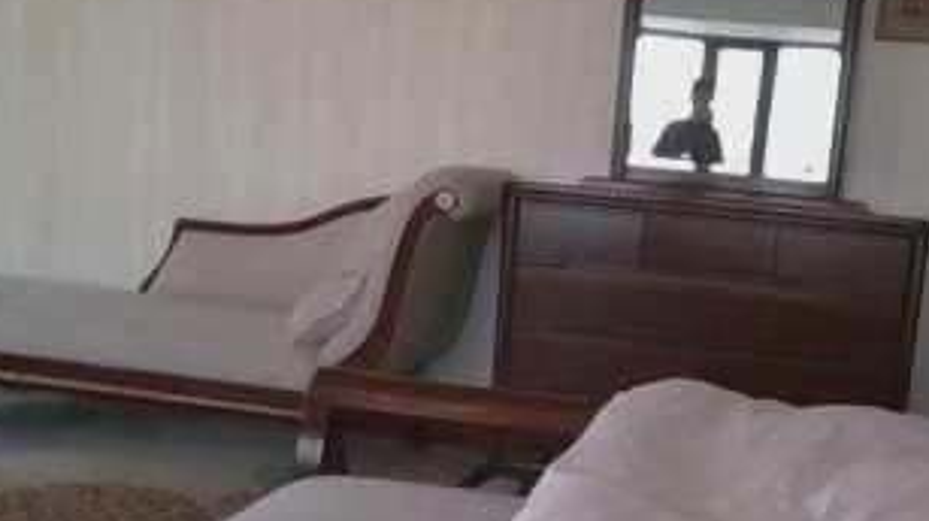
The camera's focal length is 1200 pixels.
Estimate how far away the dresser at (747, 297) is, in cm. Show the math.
Real span ≈ 112.4 cm
Endpoints: (499, 283), (919, 307)
Span in the image = √((919 - 499)² + (307 - 283)²) = 421 px
Distance = focal length · real span / span in the image = 1200 · 112.4 / 421 = 320.4 cm
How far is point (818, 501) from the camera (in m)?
1.260
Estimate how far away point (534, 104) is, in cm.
361.9
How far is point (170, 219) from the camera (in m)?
3.830
